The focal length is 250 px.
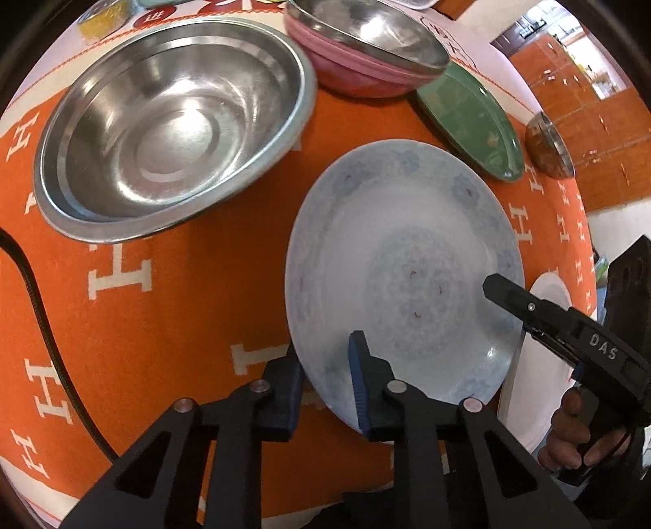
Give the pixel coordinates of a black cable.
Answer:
[37,297]

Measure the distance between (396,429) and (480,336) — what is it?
0.131m

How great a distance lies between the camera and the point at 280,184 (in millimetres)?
133

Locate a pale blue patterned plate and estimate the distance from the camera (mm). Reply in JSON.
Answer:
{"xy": [407, 265], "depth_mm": 148}

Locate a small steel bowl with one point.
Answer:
(547,151)

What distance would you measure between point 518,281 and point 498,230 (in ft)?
0.141

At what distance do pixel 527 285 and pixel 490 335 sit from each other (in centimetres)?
10.6

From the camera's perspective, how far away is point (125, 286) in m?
0.103

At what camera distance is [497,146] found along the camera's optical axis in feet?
0.670

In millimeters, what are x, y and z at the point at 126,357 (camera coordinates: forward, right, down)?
(99, -106, 43)

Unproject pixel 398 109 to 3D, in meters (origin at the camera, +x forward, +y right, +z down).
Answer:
(0.168, 0.062, -0.139)

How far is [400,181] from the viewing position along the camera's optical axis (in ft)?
0.472

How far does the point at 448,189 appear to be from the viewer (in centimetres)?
15.1

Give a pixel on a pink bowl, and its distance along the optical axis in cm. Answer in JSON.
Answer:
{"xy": [354, 73], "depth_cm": 11.1}

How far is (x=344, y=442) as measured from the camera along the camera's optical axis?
12.9 centimetres

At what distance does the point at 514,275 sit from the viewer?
152mm

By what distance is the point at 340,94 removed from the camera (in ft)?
0.502

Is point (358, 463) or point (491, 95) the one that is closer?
point (358, 463)

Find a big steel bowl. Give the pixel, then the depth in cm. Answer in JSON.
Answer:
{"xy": [175, 130], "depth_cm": 11.4}

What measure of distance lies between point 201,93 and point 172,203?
7.9 cm

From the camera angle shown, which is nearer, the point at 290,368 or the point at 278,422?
the point at 278,422

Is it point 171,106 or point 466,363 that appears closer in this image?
point 171,106

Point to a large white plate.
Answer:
(525, 407)
